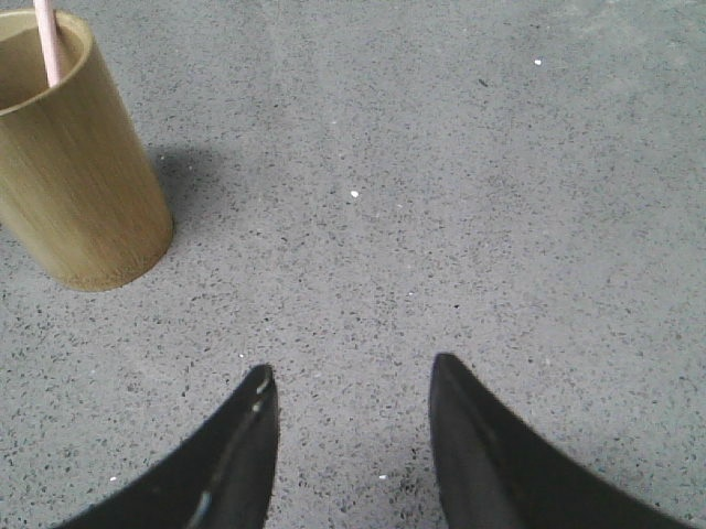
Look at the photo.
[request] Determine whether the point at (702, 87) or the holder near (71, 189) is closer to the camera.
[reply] holder near (71, 189)
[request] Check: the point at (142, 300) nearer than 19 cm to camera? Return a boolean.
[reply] false
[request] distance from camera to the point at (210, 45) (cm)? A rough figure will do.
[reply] 46
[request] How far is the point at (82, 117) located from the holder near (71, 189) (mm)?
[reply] 35
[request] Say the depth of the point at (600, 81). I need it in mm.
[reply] 424
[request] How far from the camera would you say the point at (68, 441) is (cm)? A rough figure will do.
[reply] 27
